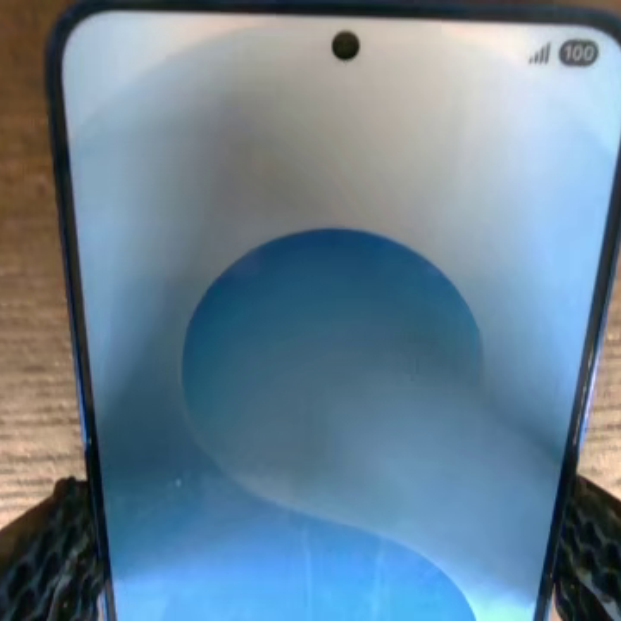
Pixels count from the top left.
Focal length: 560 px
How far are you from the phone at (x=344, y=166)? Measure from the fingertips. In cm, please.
Approximately 5.7 cm

